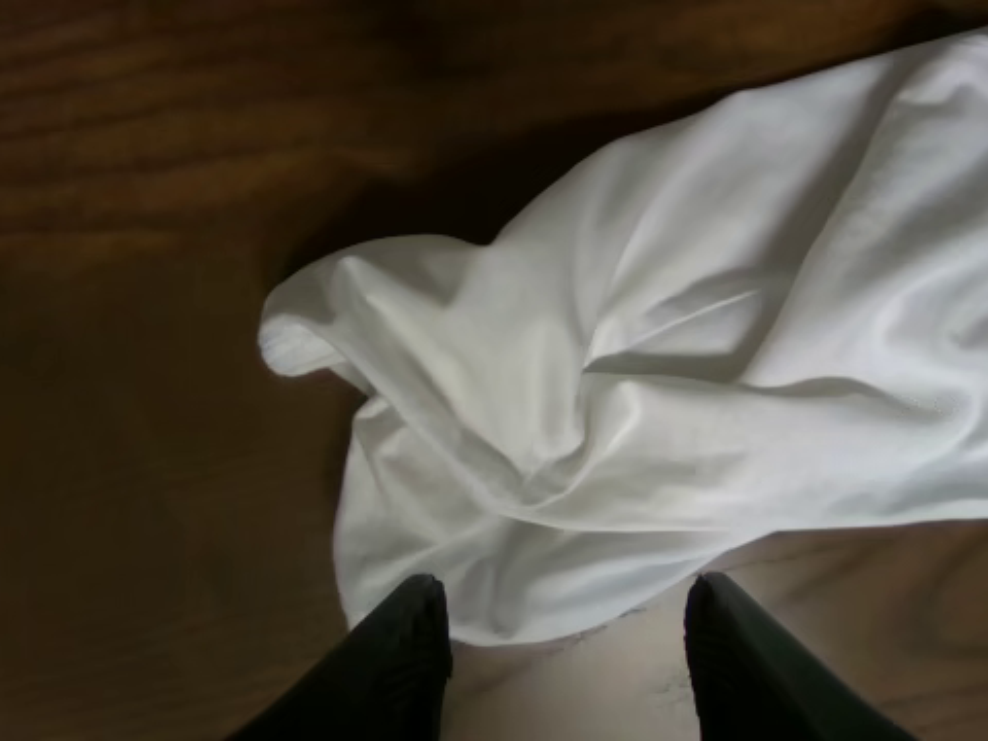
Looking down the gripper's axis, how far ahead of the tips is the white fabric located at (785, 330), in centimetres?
11.0 cm from the fingertips.
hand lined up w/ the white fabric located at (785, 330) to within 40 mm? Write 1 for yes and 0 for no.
0
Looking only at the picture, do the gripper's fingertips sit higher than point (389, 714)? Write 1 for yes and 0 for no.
1.
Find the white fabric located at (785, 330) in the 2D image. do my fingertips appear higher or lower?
The fingertips are lower in the 2D image.
